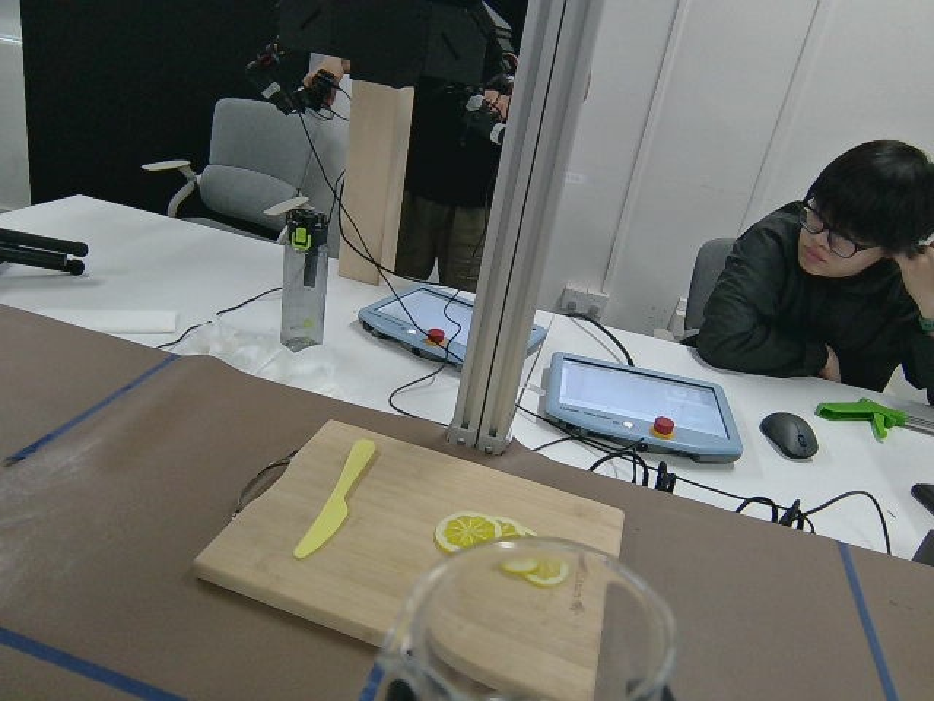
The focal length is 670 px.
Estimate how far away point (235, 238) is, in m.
1.54
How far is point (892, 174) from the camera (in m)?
1.04
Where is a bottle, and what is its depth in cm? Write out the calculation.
Position in the image: (307, 225)
Opposite edges: (284, 279), (326, 281)
Span in the image = sqrt((326 - 284)^2 + (281 - 279)^2) = 42 px
Physical span ≈ 6.5 cm
Distance from the camera = focal length * physical span / span in the image = 670 * 6.5 / 42 = 103.7 cm
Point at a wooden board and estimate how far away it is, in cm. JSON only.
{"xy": [348, 587], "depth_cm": 54.0}
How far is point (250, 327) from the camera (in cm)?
116.7
